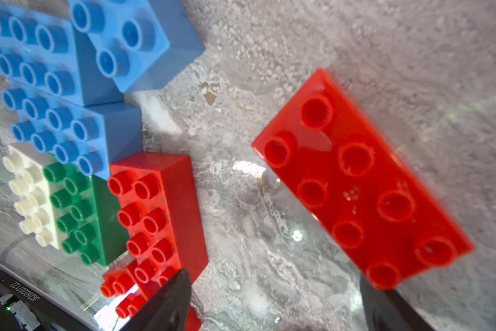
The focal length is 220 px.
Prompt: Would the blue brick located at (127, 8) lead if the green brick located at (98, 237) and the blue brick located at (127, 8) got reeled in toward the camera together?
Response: yes

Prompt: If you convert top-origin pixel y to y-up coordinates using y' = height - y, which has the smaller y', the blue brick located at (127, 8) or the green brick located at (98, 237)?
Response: the green brick

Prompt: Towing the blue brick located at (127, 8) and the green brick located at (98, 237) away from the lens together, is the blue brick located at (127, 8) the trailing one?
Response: yes

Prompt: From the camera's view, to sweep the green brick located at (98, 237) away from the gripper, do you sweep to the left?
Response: yes

